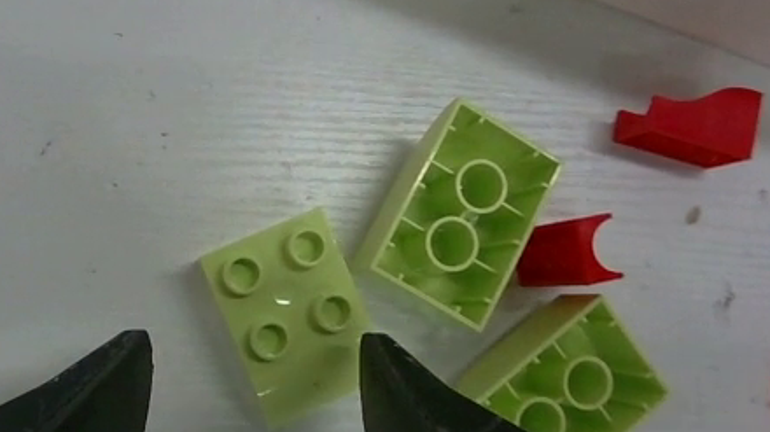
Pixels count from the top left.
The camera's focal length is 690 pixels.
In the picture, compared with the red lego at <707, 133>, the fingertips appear lower.
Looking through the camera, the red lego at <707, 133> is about 0.182 m away.
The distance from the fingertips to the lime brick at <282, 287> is 0.015 m.
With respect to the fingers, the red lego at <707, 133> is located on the right.
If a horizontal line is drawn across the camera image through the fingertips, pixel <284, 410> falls below it.
